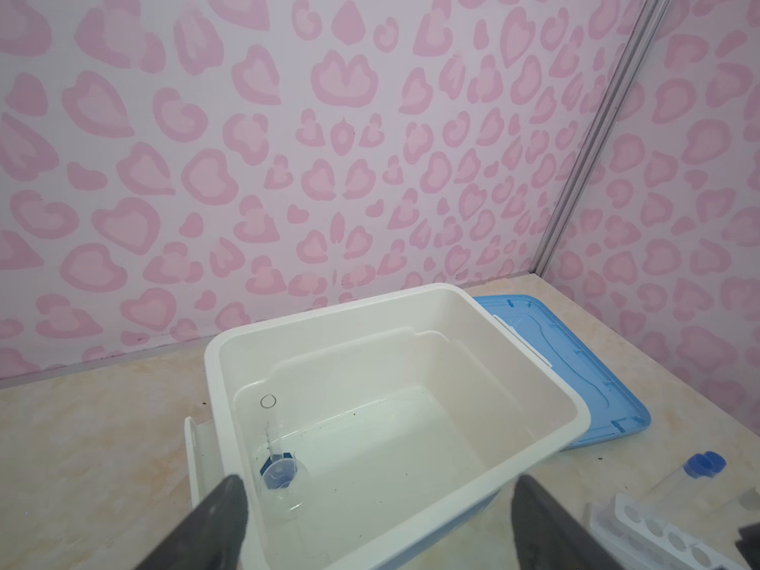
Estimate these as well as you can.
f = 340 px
Which side, right or left, should the arm veer to deliberately nudge the blue-capped test tube seen at [700, 464]? Answer: Right
Should the gripper head left in the camera's view if it wants to get sideways closer to the pale-capped tube seen at [754, 499]? Answer: No
